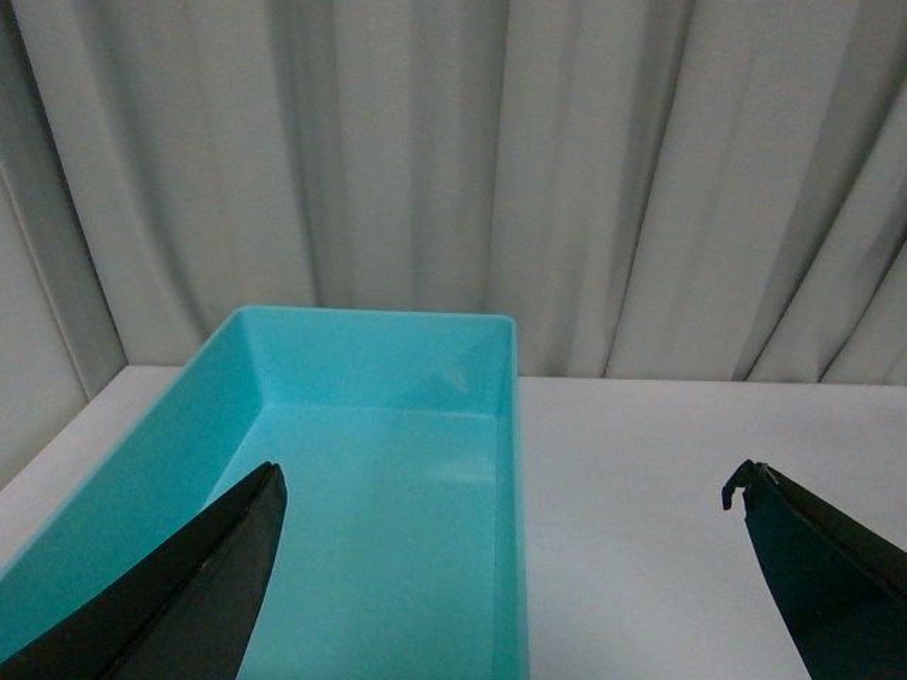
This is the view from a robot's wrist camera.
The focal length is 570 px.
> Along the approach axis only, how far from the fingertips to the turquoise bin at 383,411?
0.349 m.
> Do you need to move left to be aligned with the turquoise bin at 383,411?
Yes.
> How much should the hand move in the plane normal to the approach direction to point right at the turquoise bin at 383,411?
Left by 0.073 m, down by 0.245 m.
